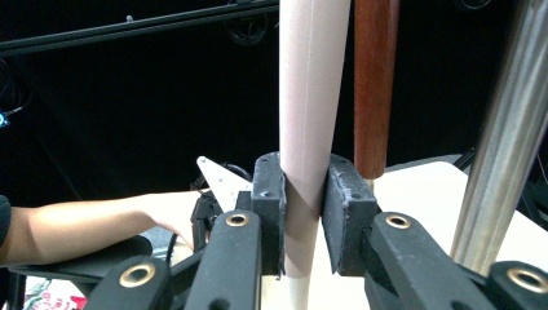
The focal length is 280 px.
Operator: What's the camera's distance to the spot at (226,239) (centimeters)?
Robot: ~6.2 cm
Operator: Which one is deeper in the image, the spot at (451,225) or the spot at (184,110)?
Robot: The spot at (184,110)
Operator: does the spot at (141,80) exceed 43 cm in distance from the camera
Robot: Yes
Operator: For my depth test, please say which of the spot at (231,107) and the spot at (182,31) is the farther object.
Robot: The spot at (231,107)
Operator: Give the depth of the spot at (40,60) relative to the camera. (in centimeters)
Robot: ~95.3 cm
